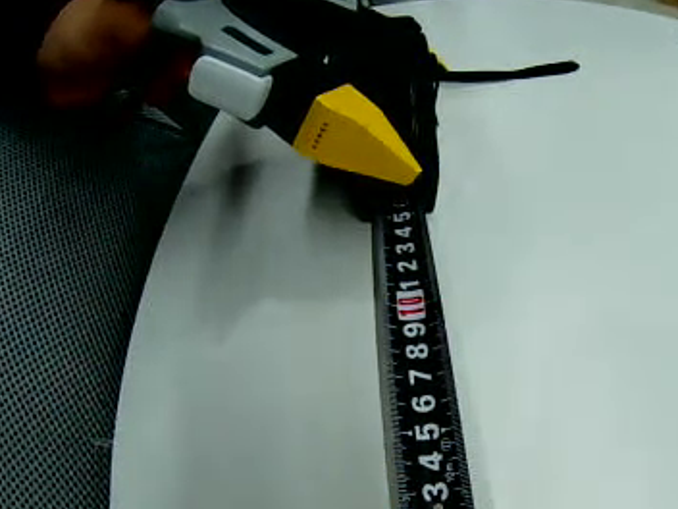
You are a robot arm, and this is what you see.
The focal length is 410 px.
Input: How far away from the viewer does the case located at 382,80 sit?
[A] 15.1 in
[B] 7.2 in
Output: [B]
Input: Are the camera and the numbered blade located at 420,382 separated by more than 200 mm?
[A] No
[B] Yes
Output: [A]
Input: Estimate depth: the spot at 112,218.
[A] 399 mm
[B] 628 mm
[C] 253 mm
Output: [C]
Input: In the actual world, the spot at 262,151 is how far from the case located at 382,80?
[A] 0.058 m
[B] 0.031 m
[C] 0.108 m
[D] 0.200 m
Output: [C]
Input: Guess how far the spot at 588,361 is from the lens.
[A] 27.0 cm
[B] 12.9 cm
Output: [B]
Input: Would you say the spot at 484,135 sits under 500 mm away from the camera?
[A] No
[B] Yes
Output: [B]
